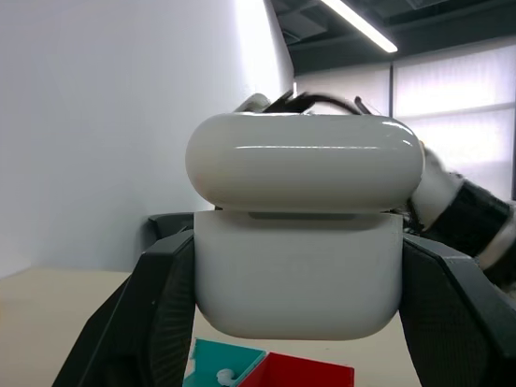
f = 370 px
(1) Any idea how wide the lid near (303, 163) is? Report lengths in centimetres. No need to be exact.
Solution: ~2 cm.
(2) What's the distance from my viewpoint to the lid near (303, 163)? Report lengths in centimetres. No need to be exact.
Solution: ~8 cm.
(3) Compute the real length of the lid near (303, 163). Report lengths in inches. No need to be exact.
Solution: ~2 in.
